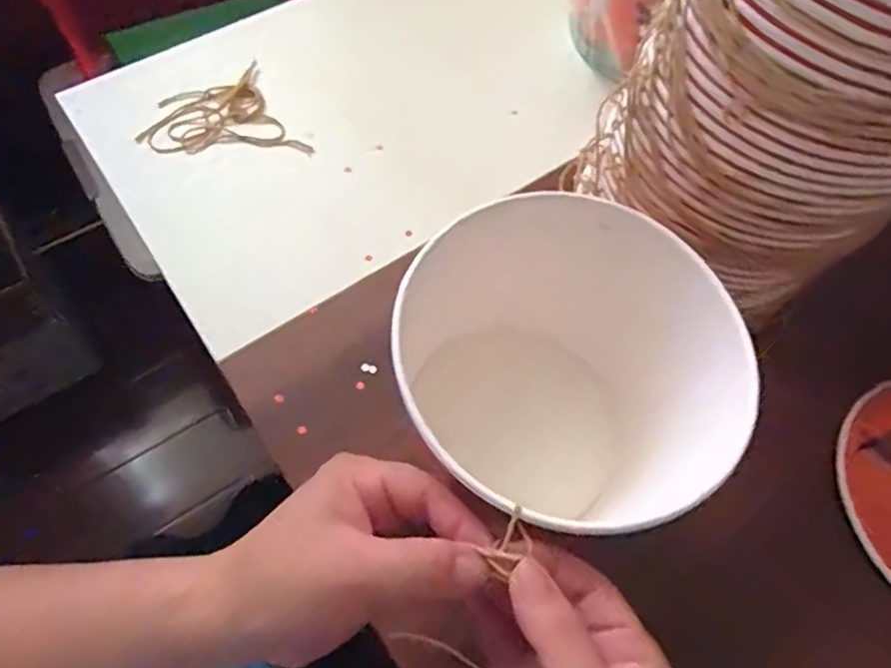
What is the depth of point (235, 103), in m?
0.527
